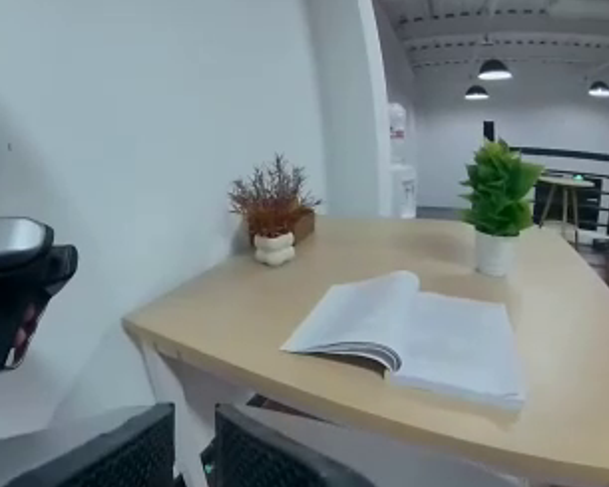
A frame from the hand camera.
the surface at (291, 62) distance from the surface at (66, 414): 1.5 metres
the surface at (353, 26) → the surface at (401, 291) length: 1.6 metres
measured distance the surface at (152, 243) to the surface at (432, 152): 5.7 metres
farther object (the surface at (442, 158) | the surface at (401, 291)): the surface at (442, 158)
camera range to the surface at (432, 152): 5.5 metres
camera depth of the surface at (152, 243): 0.6 metres
camera-to-surface at (353, 26) distance: 1.5 metres
lens-to-surface at (66, 414) distance: 0.4 metres
